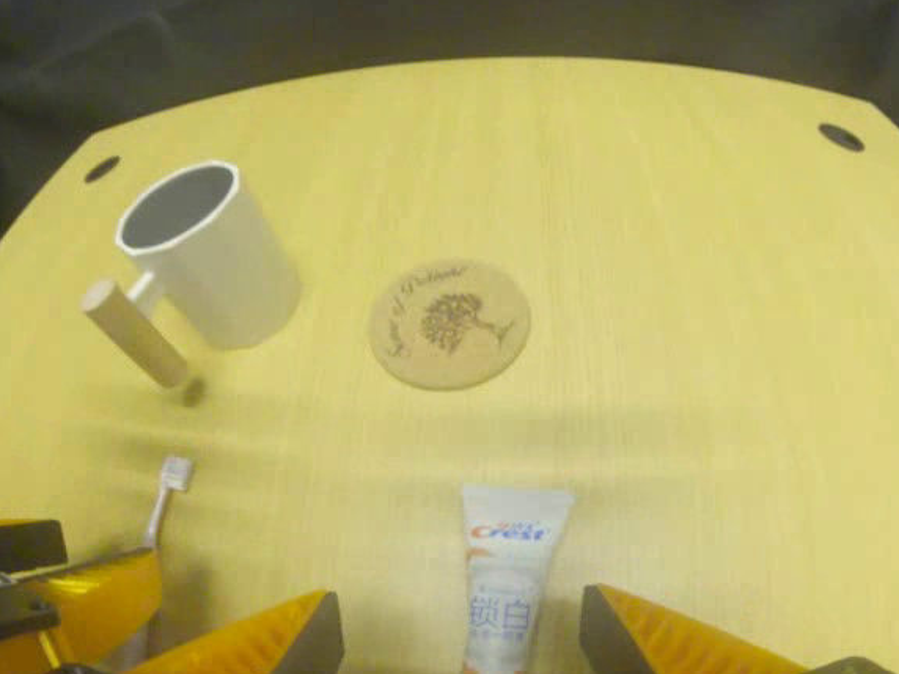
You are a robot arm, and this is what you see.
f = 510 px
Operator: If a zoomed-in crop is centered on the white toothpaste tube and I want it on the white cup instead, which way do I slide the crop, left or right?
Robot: left
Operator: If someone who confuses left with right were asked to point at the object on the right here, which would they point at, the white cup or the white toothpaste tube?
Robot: the white cup
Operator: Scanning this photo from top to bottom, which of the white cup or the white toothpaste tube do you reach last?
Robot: the white toothpaste tube
